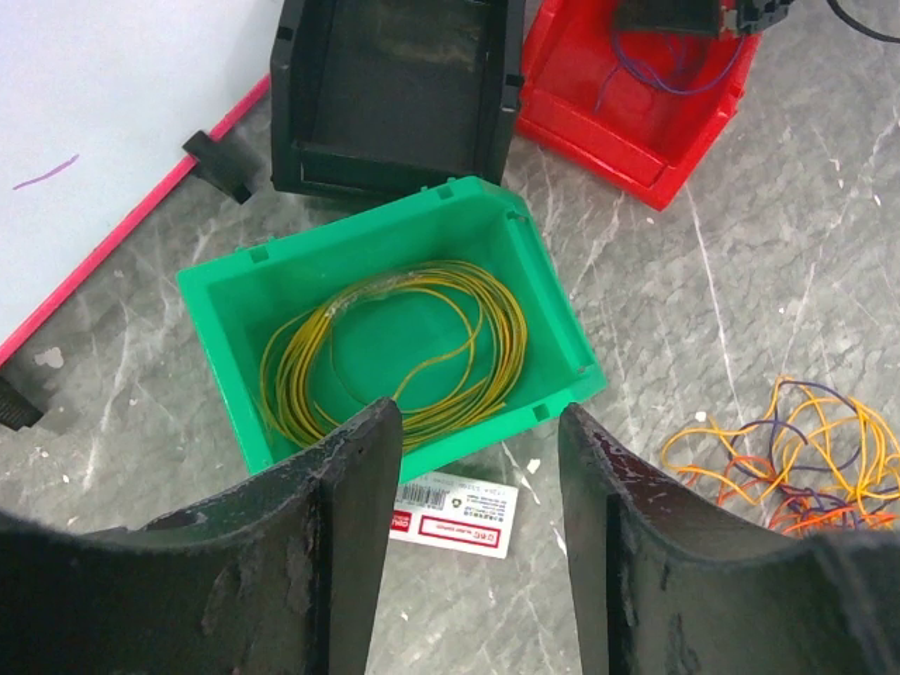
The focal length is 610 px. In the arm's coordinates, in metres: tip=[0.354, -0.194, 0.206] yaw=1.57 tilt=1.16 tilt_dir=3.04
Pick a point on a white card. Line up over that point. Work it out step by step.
White card: at (453, 512)
Going straight down, the gripper lands at: (431, 451)
Gap right in the picture ≈ 0.019 m
Gap up in the picture ≈ -0.027 m
Picture right, in the arm's axes = (cos(yaw), sin(yaw)) = (cos(1.57), sin(1.57)) = (0.001, 1.000)
Picture up, in the arm's axes = (-sin(yaw), cos(yaw)) = (-1.000, 0.001)
Move = gap right × picture right + gap up × picture up = 0.019 × (0.001, 1.000) + (-0.027) × (-1.000, 0.001) = (0.027, 0.019) m
New position = tip + move = (0.354, -0.194) + (0.027, 0.019) = (0.381, -0.175) m
Distance to move = √(0.027² + 0.019²) = 0.033 m
Lined up to begin with (within 0.02 m)? 0.033 ≥ 0.02, so no
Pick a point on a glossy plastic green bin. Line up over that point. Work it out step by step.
Glossy plastic green bin: at (466, 221)
Going straight down, the gripper lands at: (431, 451)
Gap right in the picture ≈ 0.016 m
Gap up in the picture ≈ 0.121 m
Picture right, in the arm's axes = (cos(yaw), sin(yaw)) = (cos(1.57), sin(1.57)) = (0.001, 1.000)
Picture up, in the arm's axes = (-sin(yaw), cos(yaw)) = (-1.000, 0.001)
Move = gap right × picture right + gap up × picture up = 0.016 × (0.001, 1.000) + 0.121 × (-1.000, 0.001) = (-0.121, 0.016) m
New position = tip + move = (0.354, -0.194) + (-0.121, 0.016) = (0.233, -0.178) m
Distance to move = √((-0.121)² + 0.016²) = 0.122 m
Lined up to begin with (within 0.02 m)? 0.122 ≥ 0.02, so no
